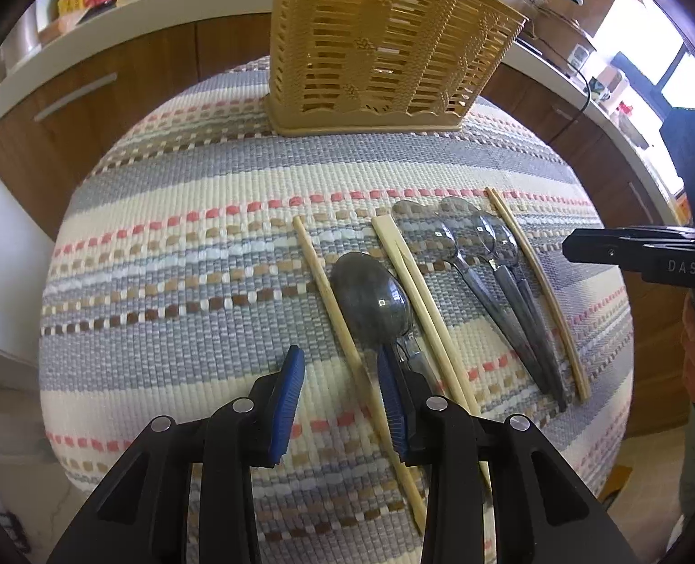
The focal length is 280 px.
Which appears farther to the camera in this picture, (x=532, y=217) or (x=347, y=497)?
(x=532, y=217)

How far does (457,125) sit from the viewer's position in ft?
0.756

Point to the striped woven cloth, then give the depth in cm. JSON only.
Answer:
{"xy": [184, 255], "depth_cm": 13.5}

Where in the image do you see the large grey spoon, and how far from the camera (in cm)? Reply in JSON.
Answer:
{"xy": [372, 296], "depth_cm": 14.2}

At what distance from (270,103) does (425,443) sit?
235mm

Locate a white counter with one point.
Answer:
(150, 20)

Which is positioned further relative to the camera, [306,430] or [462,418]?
[306,430]

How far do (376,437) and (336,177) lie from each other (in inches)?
6.18

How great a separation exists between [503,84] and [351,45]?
454 millimetres

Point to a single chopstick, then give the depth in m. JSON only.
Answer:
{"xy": [338, 314], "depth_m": 0.139}

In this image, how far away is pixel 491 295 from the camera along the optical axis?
165 millimetres

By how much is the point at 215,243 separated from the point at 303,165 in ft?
0.259

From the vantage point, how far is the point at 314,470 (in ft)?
0.358

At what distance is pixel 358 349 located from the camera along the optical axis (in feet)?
0.446

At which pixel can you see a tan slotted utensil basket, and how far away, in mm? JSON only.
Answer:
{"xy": [388, 56], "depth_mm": 137}

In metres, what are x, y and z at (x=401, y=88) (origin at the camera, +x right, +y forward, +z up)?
(0.041, 0.166, 0.143)

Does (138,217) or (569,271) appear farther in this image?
(569,271)

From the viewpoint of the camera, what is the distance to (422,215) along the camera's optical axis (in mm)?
178

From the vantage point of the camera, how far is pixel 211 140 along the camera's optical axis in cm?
16.9

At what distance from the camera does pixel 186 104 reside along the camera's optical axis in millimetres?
181

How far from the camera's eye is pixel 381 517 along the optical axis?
10.4 cm

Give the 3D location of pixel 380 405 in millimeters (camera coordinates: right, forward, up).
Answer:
(17, 128, -61)
